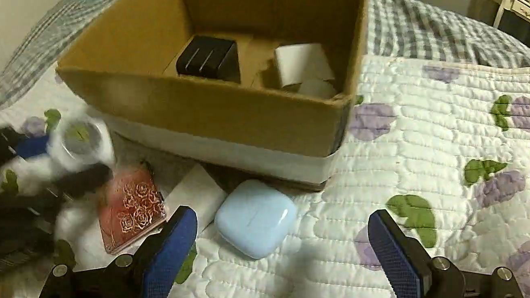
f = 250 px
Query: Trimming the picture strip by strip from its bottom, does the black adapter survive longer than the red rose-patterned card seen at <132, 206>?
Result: Yes
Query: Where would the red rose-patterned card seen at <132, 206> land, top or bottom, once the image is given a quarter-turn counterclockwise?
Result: Bottom
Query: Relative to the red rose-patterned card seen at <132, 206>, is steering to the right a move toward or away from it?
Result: Away from
